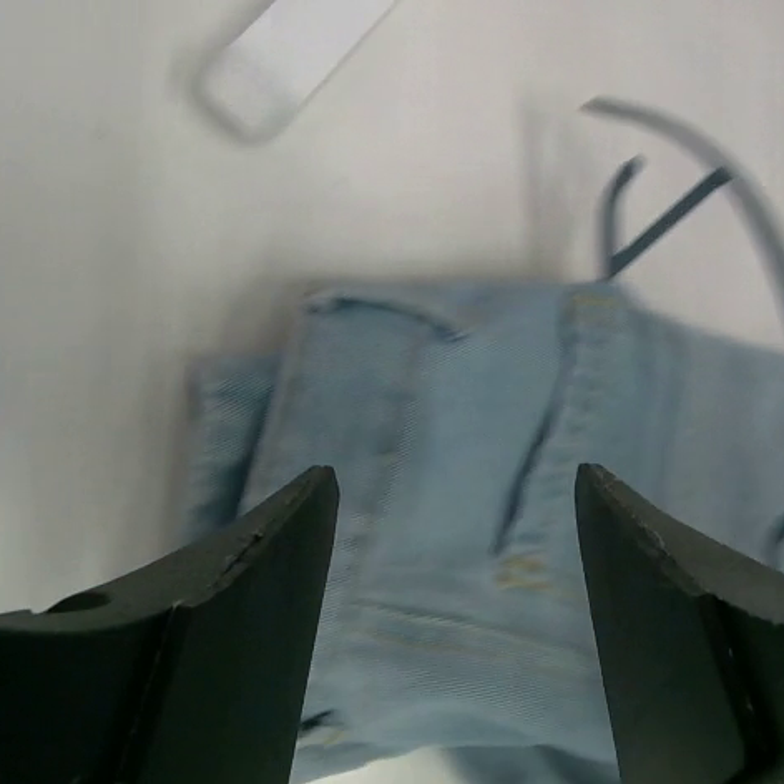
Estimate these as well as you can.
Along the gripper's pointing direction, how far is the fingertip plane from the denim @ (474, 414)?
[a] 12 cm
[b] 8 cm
[b]
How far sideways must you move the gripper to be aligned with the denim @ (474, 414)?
1 cm to the right.
